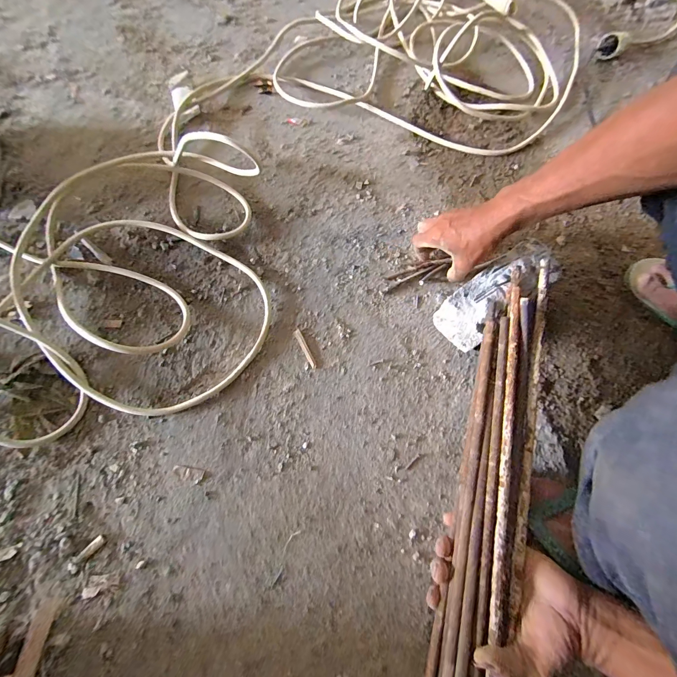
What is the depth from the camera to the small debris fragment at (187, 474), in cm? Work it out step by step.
Opposite edges: (172, 470), (207, 477)
Real size parallel to the image plane ≈ 4.3 cm
Size in the image = √((207 - 172)² + (477 - 470)²) = 36 px
Focal length ≈ 320 px
Distance = focal length · real size / size in the image = 320 · 4.3 / 36 = 38.2 cm
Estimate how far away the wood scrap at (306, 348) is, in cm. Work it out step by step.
Opposite edges: (295, 329), (315, 369)
Real size parallel to the image plane ≈ 6.4 cm
Size in the image = √((315 - 295)² + (369 - 329)²) = 45 px
Distance = focal length · real size / size in the image = 320 · 6.4 / 45 = 45.5 cm
